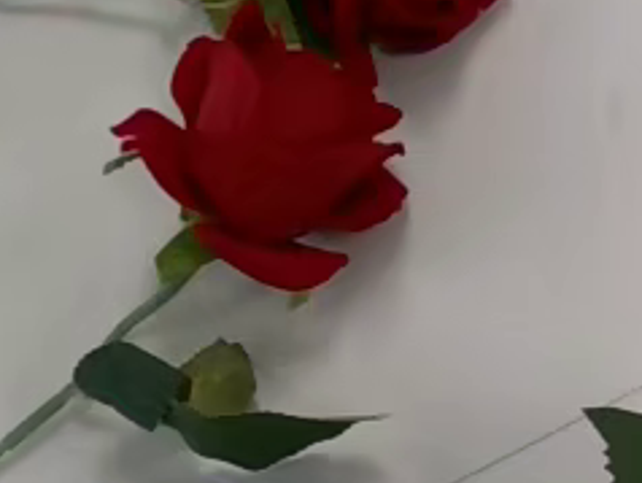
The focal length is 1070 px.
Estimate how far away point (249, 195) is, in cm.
32.4
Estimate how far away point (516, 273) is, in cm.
33.5
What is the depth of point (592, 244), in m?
0.33
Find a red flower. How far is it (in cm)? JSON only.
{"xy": [260, 147], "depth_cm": 32.2}
